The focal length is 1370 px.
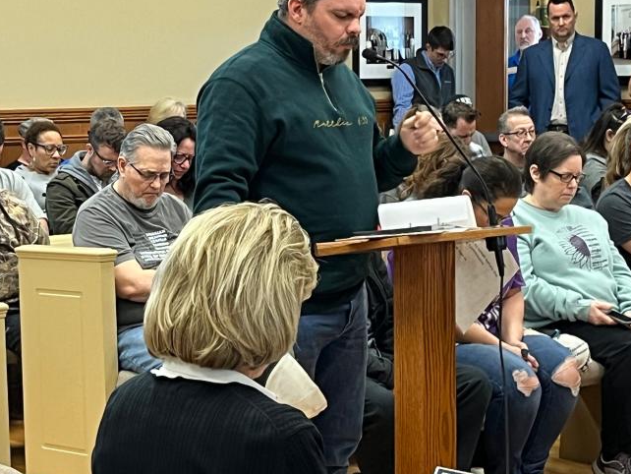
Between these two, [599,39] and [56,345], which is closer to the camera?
[56,345]

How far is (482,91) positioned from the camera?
1140 centimetres

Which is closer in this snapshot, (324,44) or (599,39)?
(324,44)

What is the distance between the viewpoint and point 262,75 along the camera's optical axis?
298 cm

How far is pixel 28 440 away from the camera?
4663 mm

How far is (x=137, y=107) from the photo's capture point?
9389mm

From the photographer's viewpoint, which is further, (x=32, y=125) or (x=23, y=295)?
(x=32, y=125)

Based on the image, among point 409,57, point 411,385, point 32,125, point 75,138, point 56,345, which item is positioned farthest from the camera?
point 409,57

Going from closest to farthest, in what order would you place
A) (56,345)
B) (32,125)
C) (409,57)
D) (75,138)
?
1. (56,345)
2. (32,125)
3. (75,138)
4. (409,57)

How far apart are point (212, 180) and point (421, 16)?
8600 millimetres

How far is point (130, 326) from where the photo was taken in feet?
14.9

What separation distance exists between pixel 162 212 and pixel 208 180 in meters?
1.83

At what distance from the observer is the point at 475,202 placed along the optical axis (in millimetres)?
3924

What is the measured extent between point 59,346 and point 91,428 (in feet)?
0.96

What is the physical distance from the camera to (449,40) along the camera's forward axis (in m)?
10.2

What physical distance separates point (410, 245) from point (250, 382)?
1067 mm

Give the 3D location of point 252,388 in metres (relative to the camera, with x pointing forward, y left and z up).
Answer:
(1.91, 0.09, -0.21)

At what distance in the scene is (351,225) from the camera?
3.05m

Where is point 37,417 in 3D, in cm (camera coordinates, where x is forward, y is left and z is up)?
(462, 94, -61)

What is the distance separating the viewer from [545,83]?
9596 mm

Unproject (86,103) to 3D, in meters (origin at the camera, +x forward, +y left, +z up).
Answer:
(9.18, 1.54, 0.90)

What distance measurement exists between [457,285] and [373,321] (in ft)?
3.91

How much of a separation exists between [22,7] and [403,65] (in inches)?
104
